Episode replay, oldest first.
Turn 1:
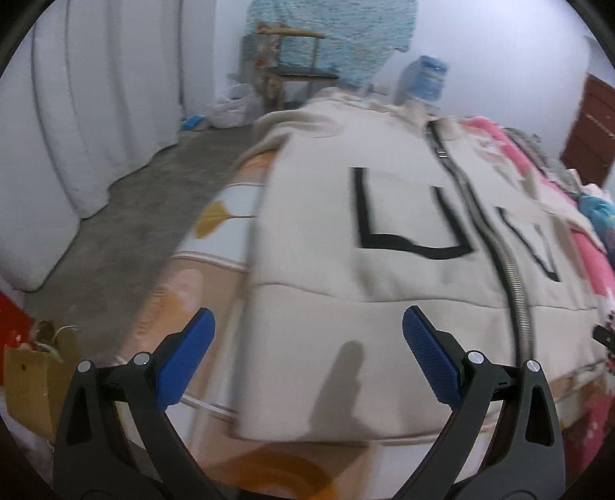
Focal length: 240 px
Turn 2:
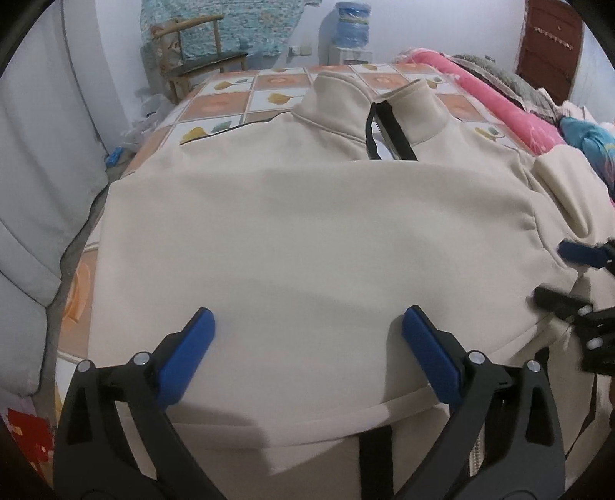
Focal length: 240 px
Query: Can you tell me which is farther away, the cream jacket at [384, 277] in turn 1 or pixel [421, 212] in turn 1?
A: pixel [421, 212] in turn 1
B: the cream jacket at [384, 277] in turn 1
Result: A
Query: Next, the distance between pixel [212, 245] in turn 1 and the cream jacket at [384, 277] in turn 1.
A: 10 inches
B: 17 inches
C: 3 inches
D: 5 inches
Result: D
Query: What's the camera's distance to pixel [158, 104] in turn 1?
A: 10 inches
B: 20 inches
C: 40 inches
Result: C
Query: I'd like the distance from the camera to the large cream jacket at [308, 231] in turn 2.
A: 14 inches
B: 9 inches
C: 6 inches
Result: C
